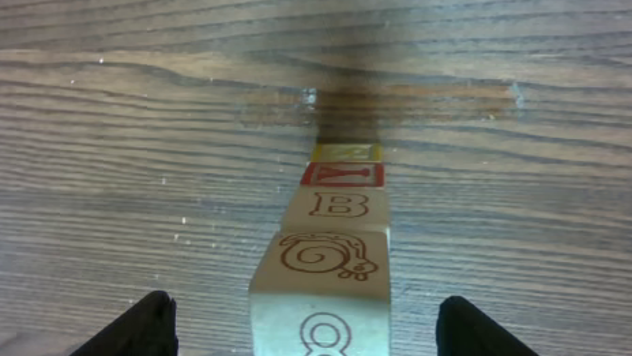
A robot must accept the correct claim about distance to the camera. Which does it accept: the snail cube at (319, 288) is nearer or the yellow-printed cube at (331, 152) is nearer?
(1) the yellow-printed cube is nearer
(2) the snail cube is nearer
(2) the snail cube is nearer

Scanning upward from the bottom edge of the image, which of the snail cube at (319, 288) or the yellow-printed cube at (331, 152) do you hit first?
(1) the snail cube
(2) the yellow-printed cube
(1) the snail cube

